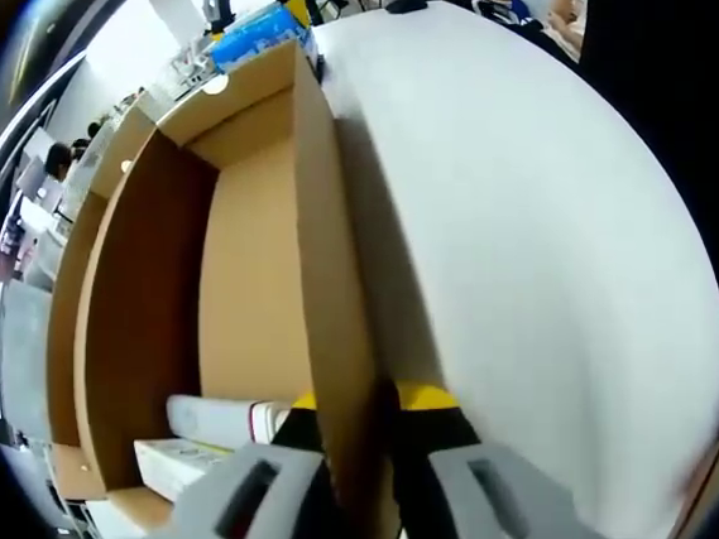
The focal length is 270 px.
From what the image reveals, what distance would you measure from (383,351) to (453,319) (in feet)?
0.129

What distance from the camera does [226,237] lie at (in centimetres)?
19.7

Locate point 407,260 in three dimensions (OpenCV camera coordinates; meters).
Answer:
(0.027, -0.005, 0.148)

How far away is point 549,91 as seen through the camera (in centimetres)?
16.9

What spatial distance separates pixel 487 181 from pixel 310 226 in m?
0.131

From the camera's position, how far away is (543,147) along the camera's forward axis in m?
0.149

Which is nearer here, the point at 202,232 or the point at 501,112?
the point at 501,112

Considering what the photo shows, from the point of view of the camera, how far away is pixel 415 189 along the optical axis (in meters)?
0.165

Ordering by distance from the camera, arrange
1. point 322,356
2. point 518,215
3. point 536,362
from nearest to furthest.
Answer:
point 322,356 < point 536,362 < point 518,215

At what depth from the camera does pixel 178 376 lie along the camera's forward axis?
14.8 cm

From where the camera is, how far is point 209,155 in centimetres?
21.9

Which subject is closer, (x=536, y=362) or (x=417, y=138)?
(x=536, y=362)

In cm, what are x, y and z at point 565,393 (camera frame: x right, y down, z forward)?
(10.5, 6.5, 9.5)

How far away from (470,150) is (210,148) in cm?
23.3

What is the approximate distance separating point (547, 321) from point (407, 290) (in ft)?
0.262

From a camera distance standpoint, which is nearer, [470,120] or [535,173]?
[535,173]

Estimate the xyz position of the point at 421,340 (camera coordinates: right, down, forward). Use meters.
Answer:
(0.031, 0.036, 0.130)

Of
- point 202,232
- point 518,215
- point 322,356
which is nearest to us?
point 322,356

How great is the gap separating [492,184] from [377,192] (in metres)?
0.077

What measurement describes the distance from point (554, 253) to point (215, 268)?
23.4 centimetres

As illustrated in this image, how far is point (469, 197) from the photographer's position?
5.97 inches

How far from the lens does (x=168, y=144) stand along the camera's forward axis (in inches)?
7.14

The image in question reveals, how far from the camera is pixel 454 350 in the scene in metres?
0.123
